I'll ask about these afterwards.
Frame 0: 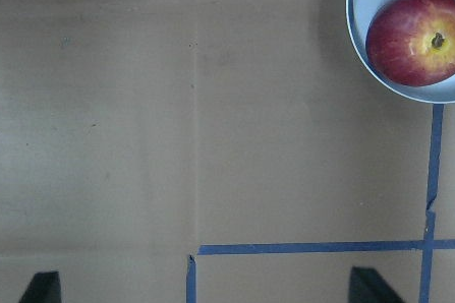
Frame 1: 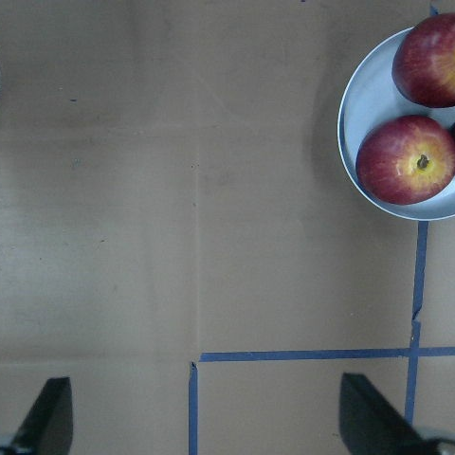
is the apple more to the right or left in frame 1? Right.
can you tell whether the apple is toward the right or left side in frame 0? Right.
